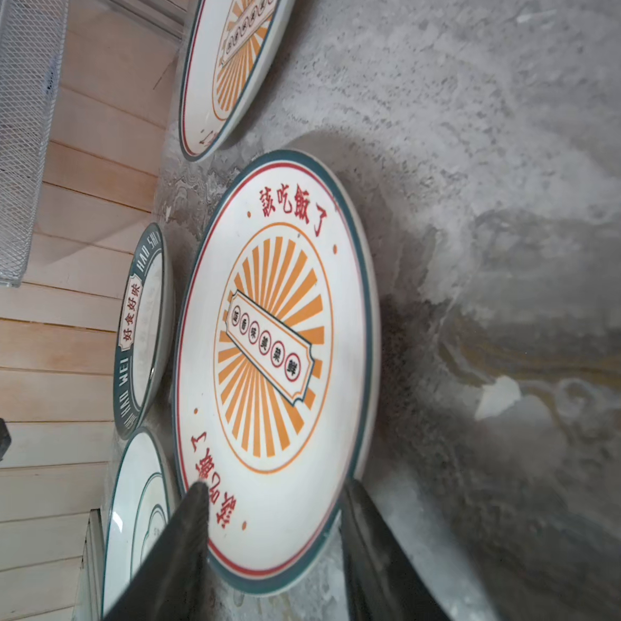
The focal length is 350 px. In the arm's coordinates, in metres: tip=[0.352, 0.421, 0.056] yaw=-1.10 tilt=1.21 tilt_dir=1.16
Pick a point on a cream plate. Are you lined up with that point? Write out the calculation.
Cream plate: at (278, 333)
Spot straight below the gripper: (268, 500)
Offset right in the image: about -0.044 m, after correcting for the viewing angle (in raw pixels, the point is right of the landing spot)
Offset up in the image: about 0.057 m
Image right, in the arm's axes = (cos(yaw), sin(yaw)) = (cos(-1.10), sin(-1.10)) = (0.454, -0.891)
Image up, in the arm's axes = (-sin(yaw), cos(yaw)) = (0.891, 0.454)
Move = offset right * image right + offset up * image up = -0.044 * (0.454, -0.891) + 0.057 * (0.891, 0.454) = (0.031, 0.065) m
New position = tip + move = (0.352, 0.421) + (0.031, 0.065) = (0.383, 0.486) m
Length of the move = sqrt(0.031^2 + 0.065^2) = 0.072 m
Lined up (within 0.02 m)? 0.072 >= 0.02, so no
